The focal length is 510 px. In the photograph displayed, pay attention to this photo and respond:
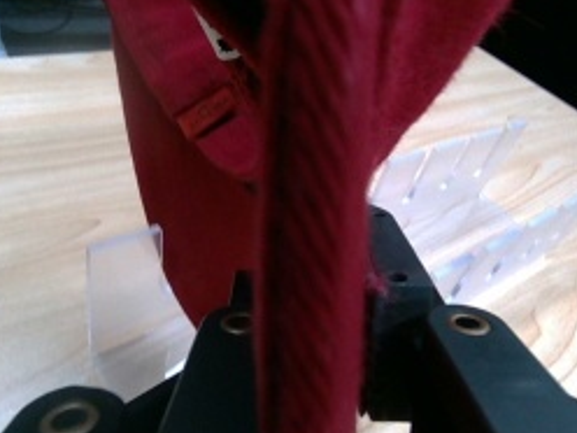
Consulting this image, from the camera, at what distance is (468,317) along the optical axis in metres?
0.077

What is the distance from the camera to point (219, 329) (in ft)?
0.249

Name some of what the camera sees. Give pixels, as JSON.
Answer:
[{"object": "clear plastic stand", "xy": [122, 296]}, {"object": "red cloth", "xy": [310, 287]}]

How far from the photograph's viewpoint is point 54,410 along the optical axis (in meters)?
0.058

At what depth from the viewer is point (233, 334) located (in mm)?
75

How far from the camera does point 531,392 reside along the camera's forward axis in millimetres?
60

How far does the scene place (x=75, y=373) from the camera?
27.7cm
